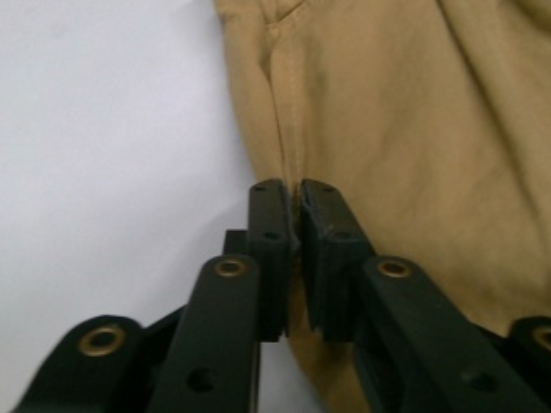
Need the camera-distance difference: the spot at pixel x=264, y=33 minus the spot at pixel x=498, y=114. Answer in m. Number only.
Answer:
0.023
Quick one: depth of the spot at pixel x=286, y=253? Answer in m. Number only.
Answer:
0.080
Is the spot at pixel x=150, y=138 more in the foreground than the spot at pixel x=500, y=248?
Answer:
no
Is it more than 0.085 m from the camera to the spot at pixel x=248, y=183?
Answer:
yes
What's the depth to the spot at pixel x=424, y=74? Answer in m. Number only.
Answer:
0.136
Distance of the spot at pixel x=248, y=183 relative to the spot at pixel x=286, y=253? Answer in m. Number only.
Answer:
0.045
